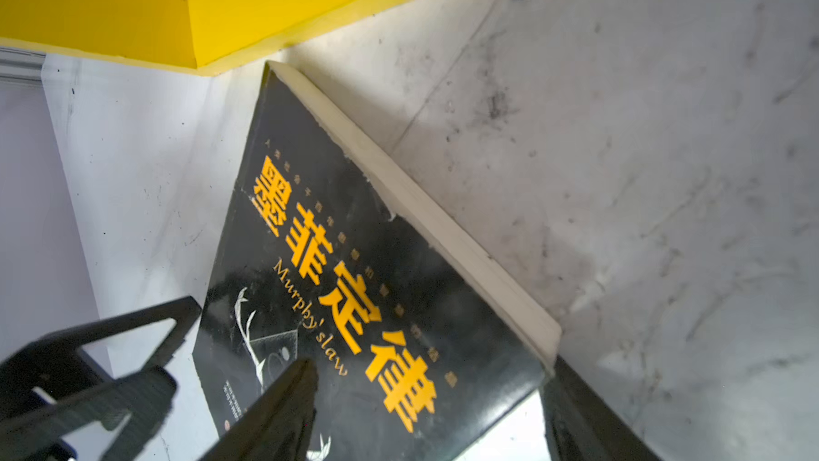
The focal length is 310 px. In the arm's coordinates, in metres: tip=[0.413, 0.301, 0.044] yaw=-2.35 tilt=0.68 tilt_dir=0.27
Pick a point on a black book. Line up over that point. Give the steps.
Black book: at (351, 280)
Spot straight below the gripper: (427, 364)
Error right in the image ≈ -0.033 m
Error up in the image ≈ 0.018 m
Image right, in the arm's axes = (cos(yaw), sin(yaw)) = (cos(-2.35), sin(-2.35)) = (-0.703, -0.711)
Image up, in the arm's axes = (-sin(yaw), cos(yaw)) = (0.711, -0.703)
Move = error right × image right + error up × image up = -0.033 × (-0.703, -0.711) + 0.018 × (0.711, -0.703) = (0.036, 0.011) m
New position = tip + move = (0.413, 0.301) + (0.036, 0.011) = (0.449, 0.312) m
Length of the move = √(0.036² + 0.011²) = 0.038 m
Already lined up (within 0.02 m)? 0.038 ≥ 0.02, so no
